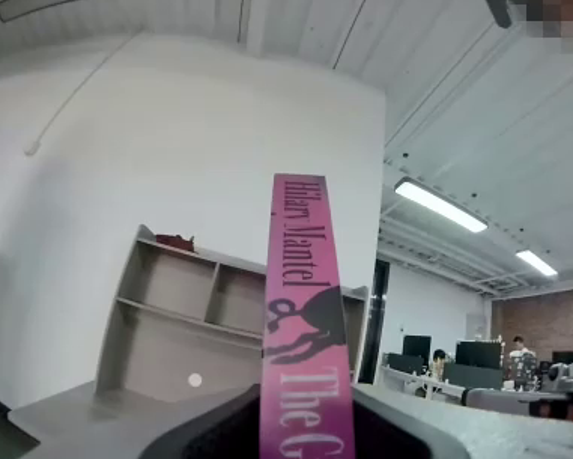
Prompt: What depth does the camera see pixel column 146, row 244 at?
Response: 29 inches

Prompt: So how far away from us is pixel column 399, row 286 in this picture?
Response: 142 inches

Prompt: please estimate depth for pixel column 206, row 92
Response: 49 inches

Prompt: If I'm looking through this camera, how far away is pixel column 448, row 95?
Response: 56 inches

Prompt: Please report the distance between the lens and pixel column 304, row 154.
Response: 46 inches

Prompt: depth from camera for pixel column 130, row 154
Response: 39 inches

